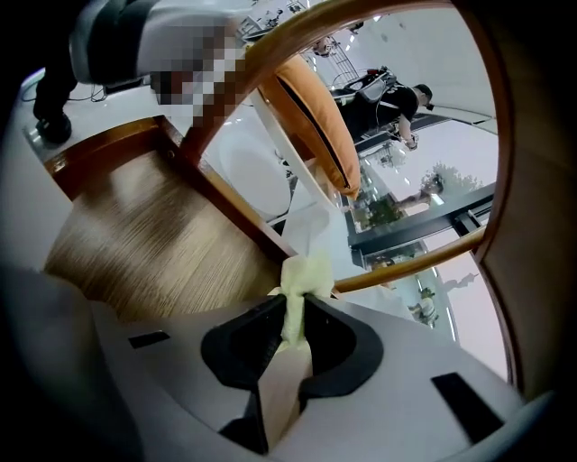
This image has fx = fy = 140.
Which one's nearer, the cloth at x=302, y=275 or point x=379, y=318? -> Point x=379, y=318.
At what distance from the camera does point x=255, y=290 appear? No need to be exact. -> 10 cm.
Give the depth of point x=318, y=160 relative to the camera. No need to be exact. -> 36 cm.
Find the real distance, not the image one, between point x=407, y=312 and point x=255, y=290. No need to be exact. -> 39 cm.
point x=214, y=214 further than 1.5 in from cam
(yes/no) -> Yes.
